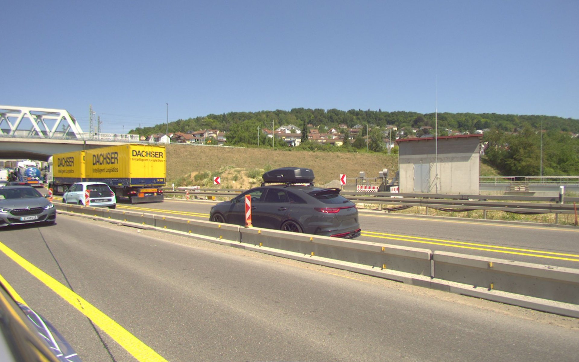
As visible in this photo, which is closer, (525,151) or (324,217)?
(324,217)

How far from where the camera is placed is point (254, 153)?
6548cm

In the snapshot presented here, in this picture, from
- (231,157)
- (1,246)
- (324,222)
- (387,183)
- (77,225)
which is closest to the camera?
(324,222)

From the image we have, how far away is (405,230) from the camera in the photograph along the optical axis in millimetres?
8774

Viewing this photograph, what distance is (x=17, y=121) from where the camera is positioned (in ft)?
213

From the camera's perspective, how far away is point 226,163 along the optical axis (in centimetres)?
5873

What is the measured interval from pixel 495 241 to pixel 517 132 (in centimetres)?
8774

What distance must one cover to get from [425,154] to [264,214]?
2130 centimetres

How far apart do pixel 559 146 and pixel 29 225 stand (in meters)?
105

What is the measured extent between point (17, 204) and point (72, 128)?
71.3 meters

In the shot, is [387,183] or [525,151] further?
[525,151]

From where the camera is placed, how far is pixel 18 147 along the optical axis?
5223 centimetres

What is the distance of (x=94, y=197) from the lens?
1295 centimetres

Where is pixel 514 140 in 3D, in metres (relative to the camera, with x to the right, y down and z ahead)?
(56.68, -9.58, 74.32)

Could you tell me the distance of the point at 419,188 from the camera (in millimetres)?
24511

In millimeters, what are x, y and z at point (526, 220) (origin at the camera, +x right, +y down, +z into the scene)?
(9181, 1475, 11424)

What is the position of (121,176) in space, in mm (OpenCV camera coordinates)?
(-11116, -210, 20515)

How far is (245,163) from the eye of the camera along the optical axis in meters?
60.2

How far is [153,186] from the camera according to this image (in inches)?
808

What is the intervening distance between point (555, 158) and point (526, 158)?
440 inches

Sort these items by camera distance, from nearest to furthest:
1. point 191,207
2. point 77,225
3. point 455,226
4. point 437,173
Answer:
point 455,226 → point 77,225 → point 191,207 → point 437,173

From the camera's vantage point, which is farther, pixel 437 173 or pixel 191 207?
pixel 437 173

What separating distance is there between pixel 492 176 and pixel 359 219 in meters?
32.5
